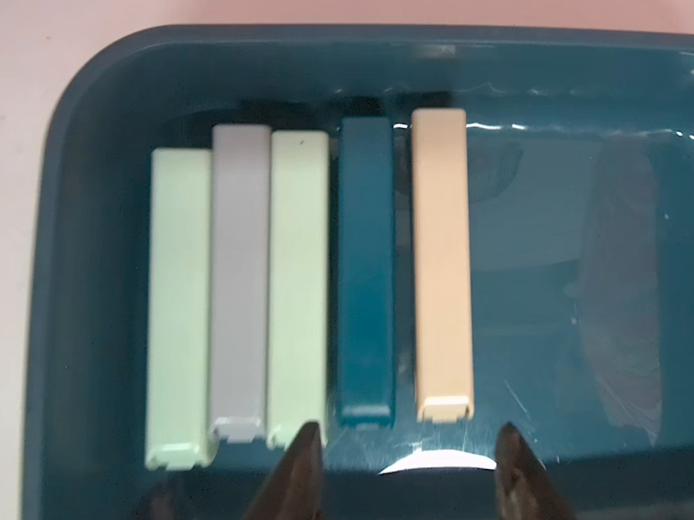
(1) Lateral offset, tool tip to the storage box at (454, 36) in centimetres? Round it.
Solution: Right by 2 centimeters.
(2) Lateral offset, tool tip to the blue block at (366, 273) in centimetres? Round it.
Solution: Left by 2 centimeters.
(3) How much more must the gripper move forward for its fingers to be level with the storage box at (454, 36) in centimetres? Round it.
Solution: Approximately 14 centimeters.
